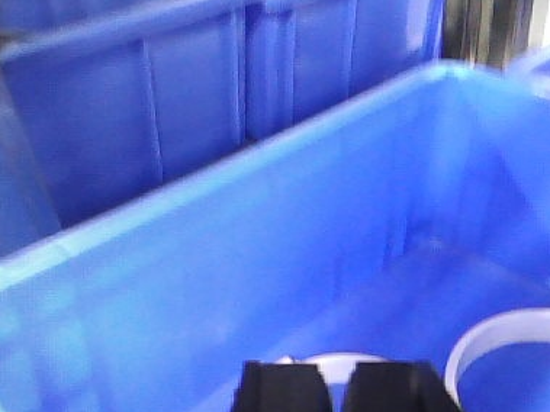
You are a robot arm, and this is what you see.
- the point at (341, 209) depth from viewpoint (m): 0.51
- the point at (537, 32) compared to the point at (108, 138), nearer: point at (108, 138)
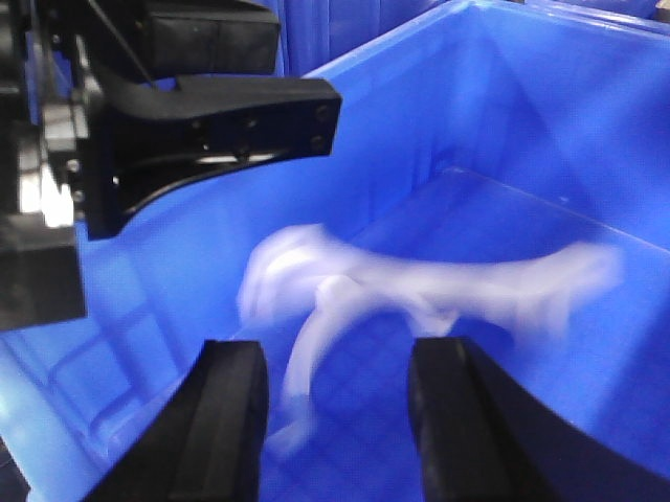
- the point at (227, 137) depth from viewpoint (m): 0.14
- the point at (449, 167) compared to the point at (133, 343), nearer: point at (133, 343)
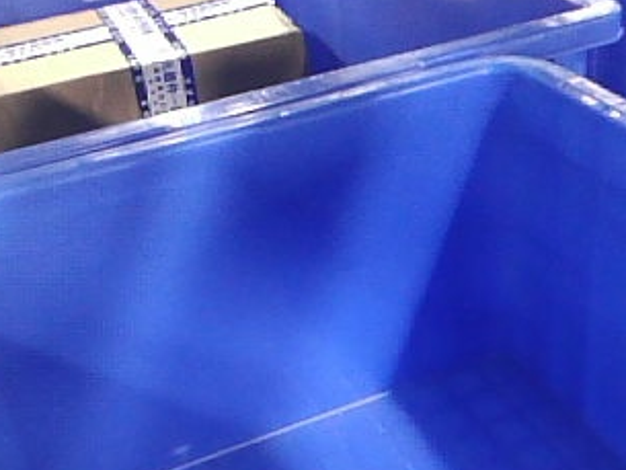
- the point at (460, 196) depth from viewpoint (m): 0.48
